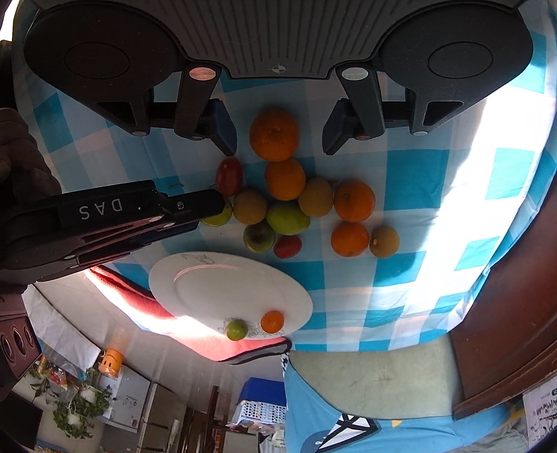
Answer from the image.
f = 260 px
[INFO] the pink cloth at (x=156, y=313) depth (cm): 32.8
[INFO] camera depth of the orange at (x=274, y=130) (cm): 15.4
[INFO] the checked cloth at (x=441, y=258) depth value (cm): 24.9
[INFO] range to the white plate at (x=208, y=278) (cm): 28.6
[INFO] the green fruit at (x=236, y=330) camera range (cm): 33.0
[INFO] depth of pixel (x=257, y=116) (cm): 16.3
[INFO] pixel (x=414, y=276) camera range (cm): 26.9
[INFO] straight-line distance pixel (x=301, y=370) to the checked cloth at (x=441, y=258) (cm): 31.0
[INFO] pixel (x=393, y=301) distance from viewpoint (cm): 30.6
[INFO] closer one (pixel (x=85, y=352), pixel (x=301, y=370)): pixel (x=301, y=370)
